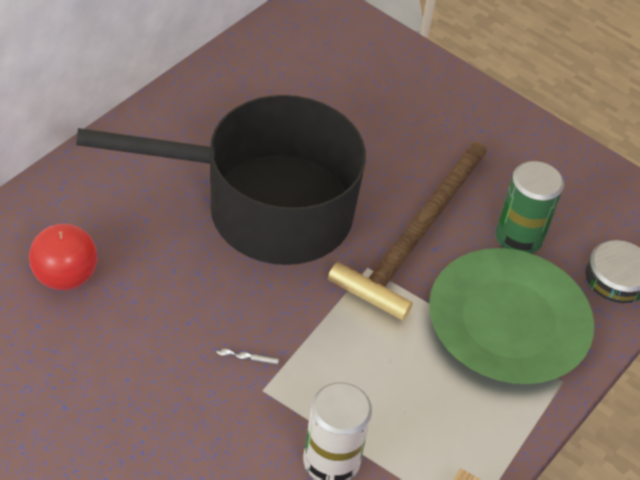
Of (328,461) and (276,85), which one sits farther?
(276,85)

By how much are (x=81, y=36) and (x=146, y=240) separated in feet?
0.912

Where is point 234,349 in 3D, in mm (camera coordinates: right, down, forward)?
(-105, 134, 1517)

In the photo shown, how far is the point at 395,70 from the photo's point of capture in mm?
1859

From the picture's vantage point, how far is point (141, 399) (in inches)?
57.51

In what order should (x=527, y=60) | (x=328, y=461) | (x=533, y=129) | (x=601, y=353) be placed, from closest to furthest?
(x=328, y=461), (x=601, y=353), (x=533, y=129), (x=527, y=60)

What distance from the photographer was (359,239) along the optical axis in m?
1.645

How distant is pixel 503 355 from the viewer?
154.2 centimetres

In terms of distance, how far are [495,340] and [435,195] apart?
0.756 ft

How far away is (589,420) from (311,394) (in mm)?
981

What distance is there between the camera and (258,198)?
1669 mm

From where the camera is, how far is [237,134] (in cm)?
165.6

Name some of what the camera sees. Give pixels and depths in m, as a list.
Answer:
- can (615, 271): 1.605 m

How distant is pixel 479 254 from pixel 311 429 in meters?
0.399

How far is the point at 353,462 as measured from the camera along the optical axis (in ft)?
4.524

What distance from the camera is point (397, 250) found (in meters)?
1.605

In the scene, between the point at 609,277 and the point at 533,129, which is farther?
the point at 533,129

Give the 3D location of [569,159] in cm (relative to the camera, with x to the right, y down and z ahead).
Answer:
(35.8, -11.6, 177.4)
